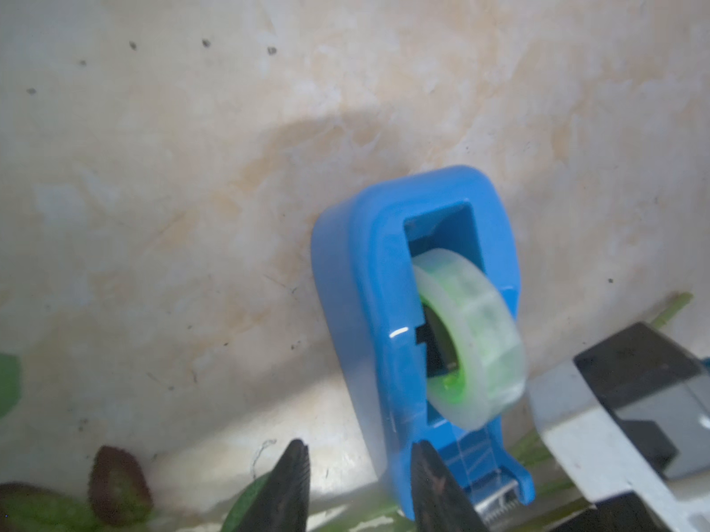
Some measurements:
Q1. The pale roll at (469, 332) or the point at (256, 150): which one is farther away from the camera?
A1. point at (256, 150)

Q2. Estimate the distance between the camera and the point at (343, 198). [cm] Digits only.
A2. 11.8

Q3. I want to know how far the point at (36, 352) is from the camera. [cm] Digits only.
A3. 8.8

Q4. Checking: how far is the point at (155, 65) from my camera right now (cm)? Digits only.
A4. 9.7

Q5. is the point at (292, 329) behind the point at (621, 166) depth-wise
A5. No.

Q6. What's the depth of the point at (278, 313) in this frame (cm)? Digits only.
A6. 11.1

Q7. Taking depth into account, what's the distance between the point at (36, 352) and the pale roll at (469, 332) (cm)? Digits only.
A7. 12.8

